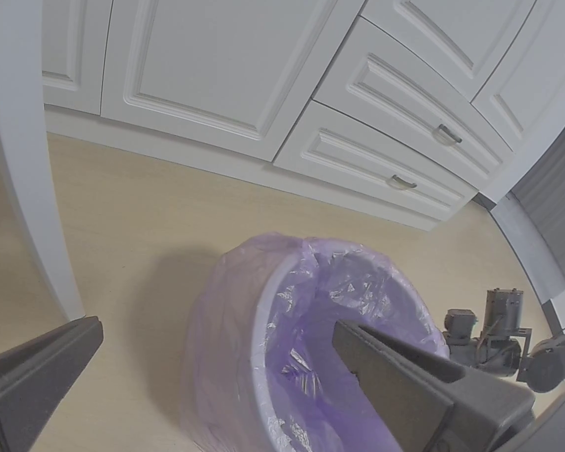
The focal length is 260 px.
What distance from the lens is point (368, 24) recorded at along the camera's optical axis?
38.1 cm

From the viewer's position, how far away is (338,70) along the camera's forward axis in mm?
446

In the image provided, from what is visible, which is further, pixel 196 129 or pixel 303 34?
pixel 196 129

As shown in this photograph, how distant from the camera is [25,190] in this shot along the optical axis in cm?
9.5

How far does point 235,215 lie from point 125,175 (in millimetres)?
258

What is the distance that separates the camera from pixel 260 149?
56.8 centimetres

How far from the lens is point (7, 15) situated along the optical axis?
0.121 feet

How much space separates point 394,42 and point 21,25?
558mm

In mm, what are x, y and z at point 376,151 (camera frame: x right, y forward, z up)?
(240, 631, 181)

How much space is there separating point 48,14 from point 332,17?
500mm

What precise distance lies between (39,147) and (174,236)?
14.67 inches

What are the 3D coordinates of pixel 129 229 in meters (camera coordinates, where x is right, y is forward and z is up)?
(-0.270, 0.405, -0.011)

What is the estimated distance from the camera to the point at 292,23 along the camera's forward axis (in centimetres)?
36.4

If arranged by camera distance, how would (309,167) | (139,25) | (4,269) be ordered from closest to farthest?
(4,269) → (139,25) → (309,167)

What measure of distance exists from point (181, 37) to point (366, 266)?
0.442 meters

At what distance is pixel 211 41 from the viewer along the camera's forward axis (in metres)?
0.358

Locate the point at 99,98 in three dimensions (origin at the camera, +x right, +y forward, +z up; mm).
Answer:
(-347, 377, 248)

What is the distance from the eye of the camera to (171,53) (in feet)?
1.167

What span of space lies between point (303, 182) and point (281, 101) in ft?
0.817

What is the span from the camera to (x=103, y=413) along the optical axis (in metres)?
0.234

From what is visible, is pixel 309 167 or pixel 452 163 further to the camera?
pixel 452 163

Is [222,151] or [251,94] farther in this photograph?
[222,151]

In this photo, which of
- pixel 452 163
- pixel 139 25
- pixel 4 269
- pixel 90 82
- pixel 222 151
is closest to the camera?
pixel 4 269
